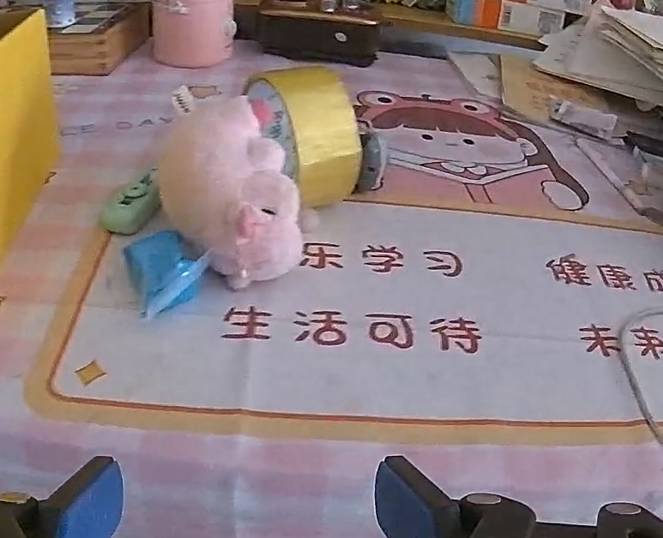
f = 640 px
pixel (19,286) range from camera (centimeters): 32.7
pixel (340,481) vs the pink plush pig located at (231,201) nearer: pixel (340,481)
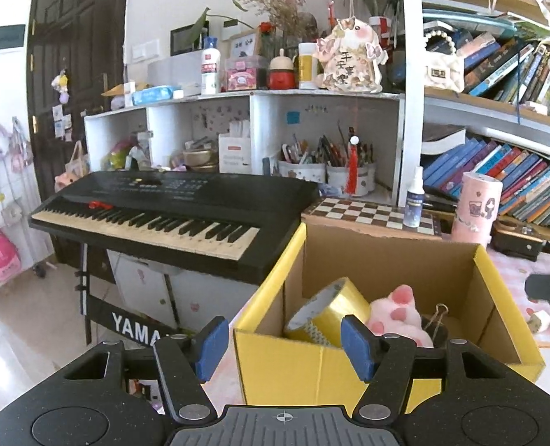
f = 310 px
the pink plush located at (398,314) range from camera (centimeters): 28.2
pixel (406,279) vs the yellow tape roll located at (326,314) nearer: yellow tape roll located at (326,314)
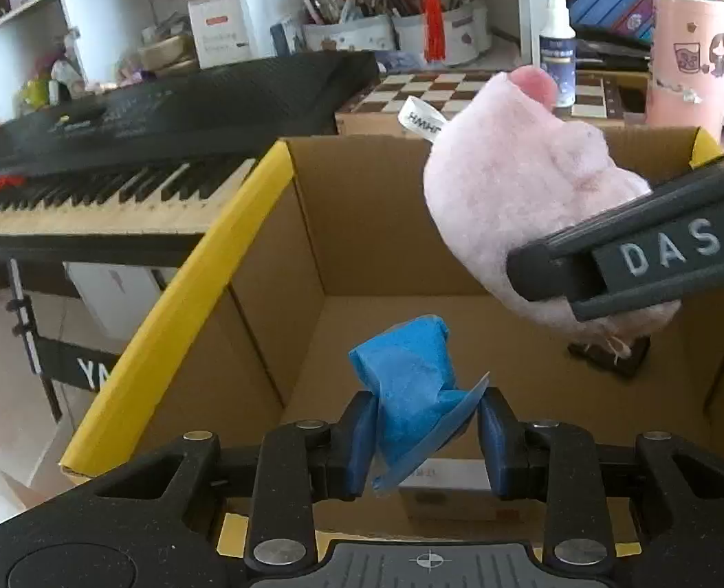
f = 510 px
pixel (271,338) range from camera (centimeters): 26.9
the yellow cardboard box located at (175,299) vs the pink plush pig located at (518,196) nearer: pink plush pig
